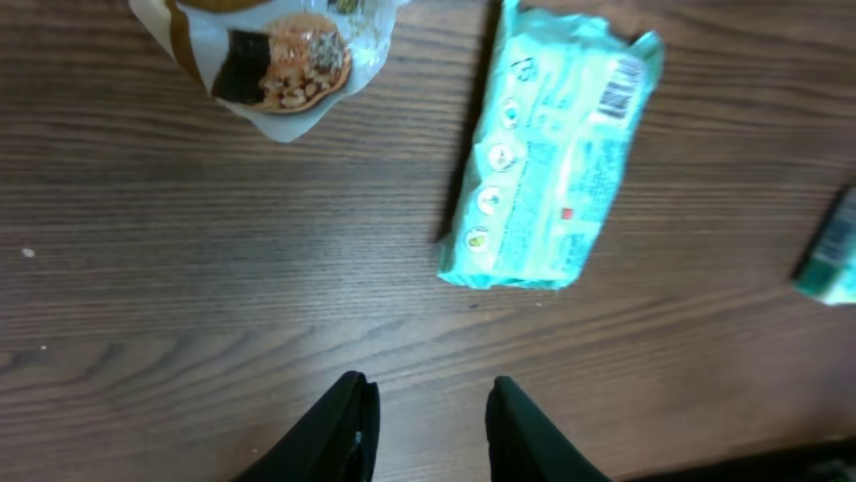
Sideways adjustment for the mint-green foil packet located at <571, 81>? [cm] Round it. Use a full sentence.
The lateral offset of the mint-green foil packet located at <571, 81> from the gripper fingertips is 6 centimetres right.
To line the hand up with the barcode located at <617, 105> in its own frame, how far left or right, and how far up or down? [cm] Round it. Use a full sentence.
To center the barcode located at <617, 105> on the tool axis, the gripper moves 8 centimetres right and 4 centimetres up.
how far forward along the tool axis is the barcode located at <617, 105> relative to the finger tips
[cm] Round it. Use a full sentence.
The remaining forward travel before the fingers are even with the barcode located at <617, 105> is 12 centimetres.
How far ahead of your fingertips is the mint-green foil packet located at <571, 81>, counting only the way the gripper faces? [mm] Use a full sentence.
The approach-axis offset between the TCP and the mint-green foil packet located at <571, 81> is 117 millimetres.
